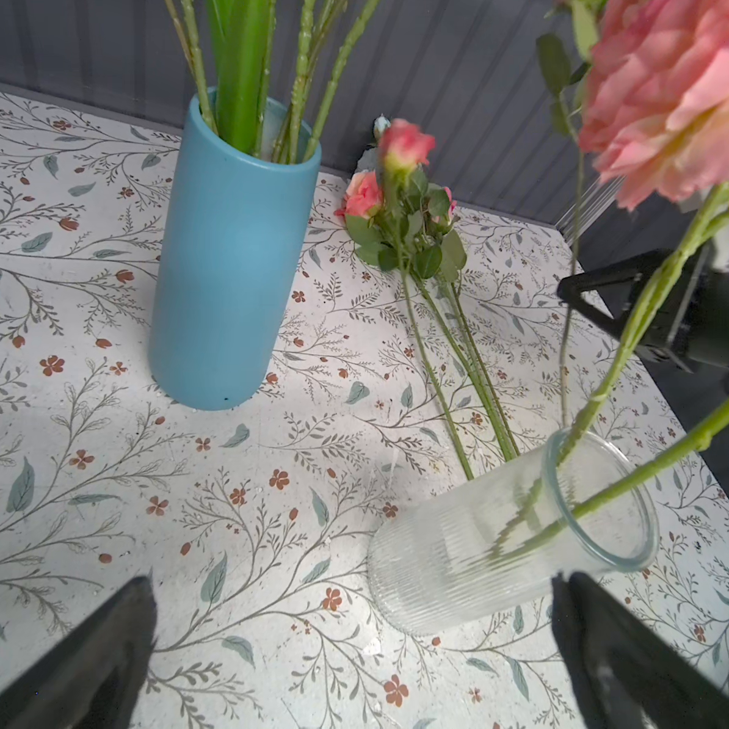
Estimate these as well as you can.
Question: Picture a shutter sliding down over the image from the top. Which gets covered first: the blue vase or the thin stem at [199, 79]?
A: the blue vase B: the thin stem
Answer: B

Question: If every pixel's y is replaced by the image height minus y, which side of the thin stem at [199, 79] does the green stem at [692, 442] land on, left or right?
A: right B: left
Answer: A

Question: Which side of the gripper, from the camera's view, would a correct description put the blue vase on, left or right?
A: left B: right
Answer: A

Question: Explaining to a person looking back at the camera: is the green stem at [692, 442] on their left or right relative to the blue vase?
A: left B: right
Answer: A

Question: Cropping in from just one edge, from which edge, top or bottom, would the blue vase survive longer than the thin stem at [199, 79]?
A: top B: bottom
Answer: A

